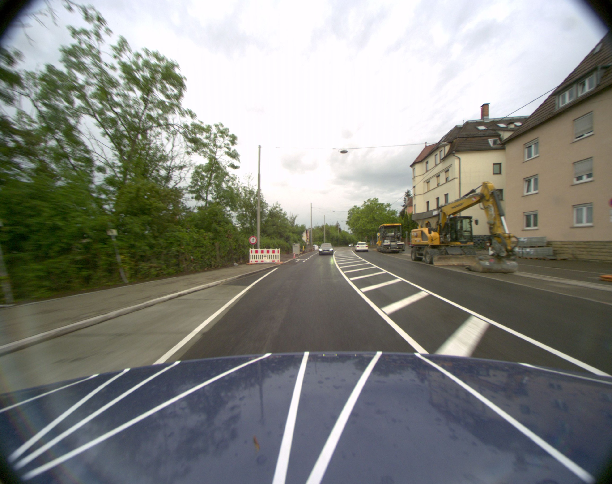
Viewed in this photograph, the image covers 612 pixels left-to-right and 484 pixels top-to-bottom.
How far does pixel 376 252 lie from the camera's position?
32428mm

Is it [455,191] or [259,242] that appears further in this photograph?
[455,191]

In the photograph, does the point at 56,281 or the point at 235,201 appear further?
the point at 235,201

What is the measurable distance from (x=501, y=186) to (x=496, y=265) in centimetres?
2347

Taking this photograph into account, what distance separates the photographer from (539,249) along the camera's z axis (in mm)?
15819

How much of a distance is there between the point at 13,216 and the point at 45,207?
0.82 metres

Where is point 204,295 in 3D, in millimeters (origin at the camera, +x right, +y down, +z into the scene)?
(-3428, 1706, 7192)

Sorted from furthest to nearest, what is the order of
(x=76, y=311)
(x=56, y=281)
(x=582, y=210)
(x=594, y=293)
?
(x=582, y=210)
(x=594, y=293)
(x=56, y=281)
(x=76, y=311)

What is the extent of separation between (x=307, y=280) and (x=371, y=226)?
1950 inches

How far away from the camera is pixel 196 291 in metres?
7.77

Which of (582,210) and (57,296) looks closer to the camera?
(57,296)

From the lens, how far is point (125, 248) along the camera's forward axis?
7.60m

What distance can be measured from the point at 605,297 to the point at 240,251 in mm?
15880

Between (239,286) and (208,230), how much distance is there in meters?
8.17

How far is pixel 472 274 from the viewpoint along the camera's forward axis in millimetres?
10769

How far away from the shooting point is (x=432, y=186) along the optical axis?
33.0 metres

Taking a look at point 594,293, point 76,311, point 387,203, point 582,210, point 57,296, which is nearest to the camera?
point 76,311

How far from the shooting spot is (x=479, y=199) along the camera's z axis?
1083 centimetres

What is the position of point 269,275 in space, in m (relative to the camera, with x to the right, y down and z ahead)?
(-1.99, 1.61, 11.23)

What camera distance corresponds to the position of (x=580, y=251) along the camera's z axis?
1359 cm

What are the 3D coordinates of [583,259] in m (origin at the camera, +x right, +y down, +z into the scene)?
(17.25, 0.96, 13.42)

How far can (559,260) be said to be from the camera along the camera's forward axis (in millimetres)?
14328

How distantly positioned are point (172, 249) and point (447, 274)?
13238mm
